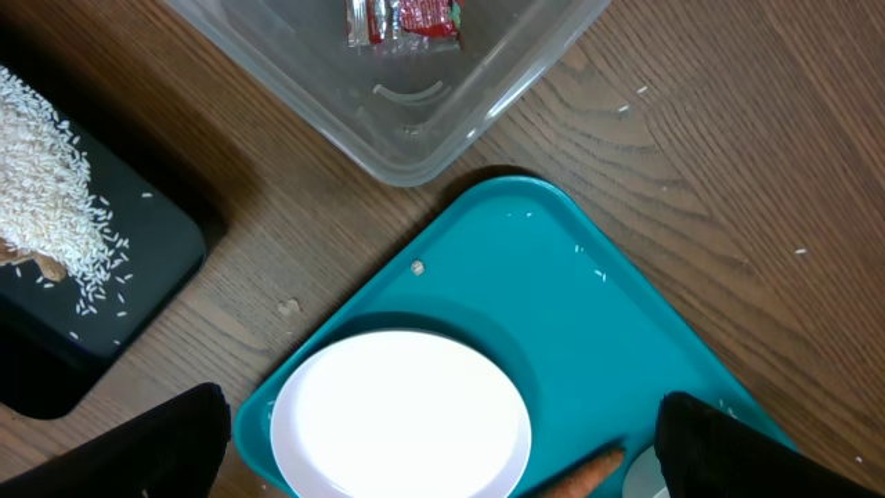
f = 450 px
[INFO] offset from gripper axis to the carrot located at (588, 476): Right: 11.1 cm / down: 23.4 cm.
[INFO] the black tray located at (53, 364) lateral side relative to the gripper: Left.
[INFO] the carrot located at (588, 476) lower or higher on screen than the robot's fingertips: Lower.
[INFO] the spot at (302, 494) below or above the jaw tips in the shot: Below.
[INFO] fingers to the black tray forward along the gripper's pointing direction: 17.6 cm.
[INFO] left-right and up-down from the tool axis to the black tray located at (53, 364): Left: 27.6 cm / down: 13.9 cm.
